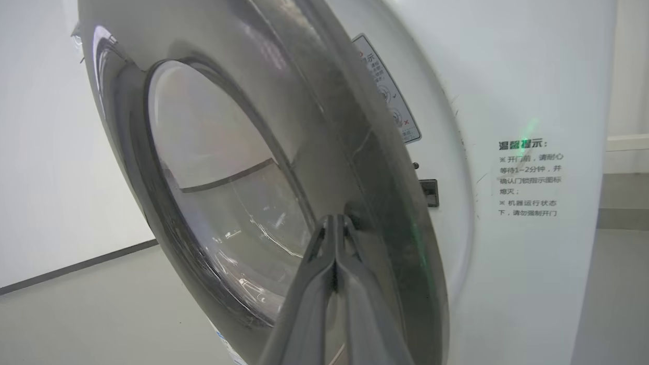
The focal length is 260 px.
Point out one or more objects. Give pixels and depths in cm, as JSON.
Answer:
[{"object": "washing machine", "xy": [514, 72], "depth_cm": 11.9}]

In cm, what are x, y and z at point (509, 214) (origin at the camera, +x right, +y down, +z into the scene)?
(10.8, 1.9, 14.7)

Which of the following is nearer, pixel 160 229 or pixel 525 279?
pixel 525 279

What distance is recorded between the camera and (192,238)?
1.227 ft

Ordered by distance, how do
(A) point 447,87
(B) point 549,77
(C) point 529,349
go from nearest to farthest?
(B) point 549,77
(A) point 447,87
(C) point 529,349

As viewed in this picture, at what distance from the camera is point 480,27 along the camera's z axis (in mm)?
120

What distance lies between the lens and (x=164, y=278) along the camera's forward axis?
1094 millimetres

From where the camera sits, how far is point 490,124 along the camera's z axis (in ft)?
0.44

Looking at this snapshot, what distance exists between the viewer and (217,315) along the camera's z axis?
372 millimetres

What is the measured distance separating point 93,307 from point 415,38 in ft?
4.67

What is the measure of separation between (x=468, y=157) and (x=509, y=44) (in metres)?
0.06

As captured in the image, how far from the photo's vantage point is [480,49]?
4.87 inches

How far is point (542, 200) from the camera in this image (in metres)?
0.13

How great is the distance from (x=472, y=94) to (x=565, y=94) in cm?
3.9

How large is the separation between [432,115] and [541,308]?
0.14 metres

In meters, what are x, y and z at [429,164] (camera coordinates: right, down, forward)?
(0.071, -0.012, 0.174)

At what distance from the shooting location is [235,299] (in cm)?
36.7

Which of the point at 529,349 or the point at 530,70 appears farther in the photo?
the point at 529,349
